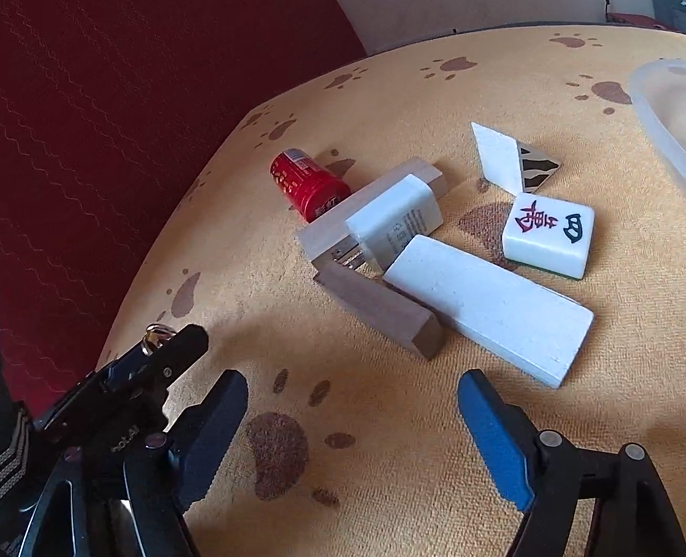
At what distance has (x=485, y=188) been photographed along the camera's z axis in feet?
0.54

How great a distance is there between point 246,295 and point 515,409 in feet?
0.57

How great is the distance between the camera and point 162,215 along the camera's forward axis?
392 mm

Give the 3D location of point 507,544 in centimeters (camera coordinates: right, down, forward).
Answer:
(5.5, 9.1, 7.2)

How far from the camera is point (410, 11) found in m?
1.08

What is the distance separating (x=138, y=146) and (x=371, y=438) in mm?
457

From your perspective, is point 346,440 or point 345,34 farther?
point 345,34

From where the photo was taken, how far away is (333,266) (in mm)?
146

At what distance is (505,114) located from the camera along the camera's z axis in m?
0.19

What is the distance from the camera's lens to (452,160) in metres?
0.19

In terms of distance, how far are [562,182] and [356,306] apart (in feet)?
0.43

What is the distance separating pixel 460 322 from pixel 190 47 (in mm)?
627

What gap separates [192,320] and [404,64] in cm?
35.4

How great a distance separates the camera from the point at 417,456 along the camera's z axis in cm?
10.8

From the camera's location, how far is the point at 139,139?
0.36 meters

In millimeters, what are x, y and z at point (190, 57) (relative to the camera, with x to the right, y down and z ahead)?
(-275, -393, 430)

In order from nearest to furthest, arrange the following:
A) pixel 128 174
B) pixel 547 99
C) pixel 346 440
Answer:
pixel 346 440 → pixel 547 99 → pixel 128 174

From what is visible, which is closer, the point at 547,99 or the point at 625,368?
the point at 625,368

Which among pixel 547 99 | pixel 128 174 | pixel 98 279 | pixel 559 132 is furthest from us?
pixel 128 174

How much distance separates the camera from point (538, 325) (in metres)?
0.10

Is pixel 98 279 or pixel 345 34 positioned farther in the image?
pixel 345 34

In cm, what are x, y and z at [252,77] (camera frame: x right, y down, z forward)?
(-19.7, -42.9, 57.5)

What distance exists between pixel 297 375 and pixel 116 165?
38.4 cm
